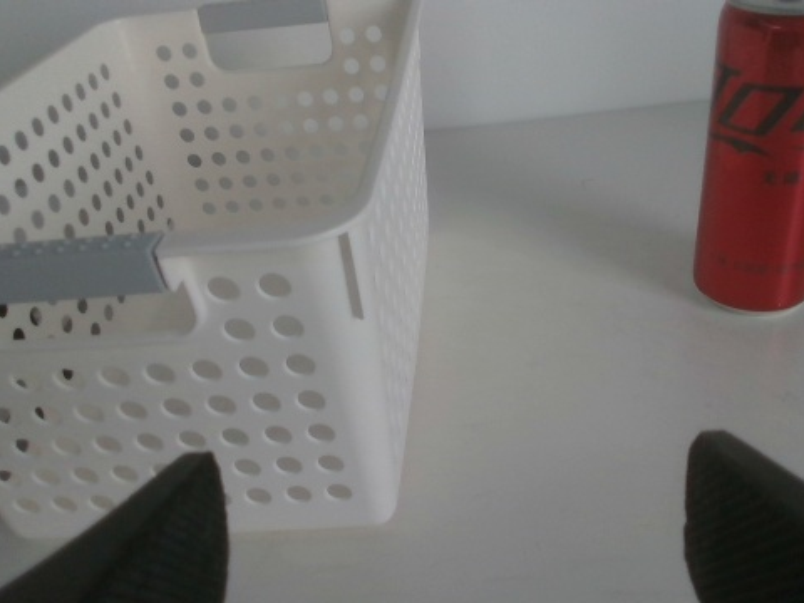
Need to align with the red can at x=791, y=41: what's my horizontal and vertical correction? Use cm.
right by 12.7 cm and up by 6.1 cm
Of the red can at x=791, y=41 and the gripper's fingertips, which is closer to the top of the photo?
the red can at x=791, y=41
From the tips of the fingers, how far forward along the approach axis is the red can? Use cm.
about 19.8 cm
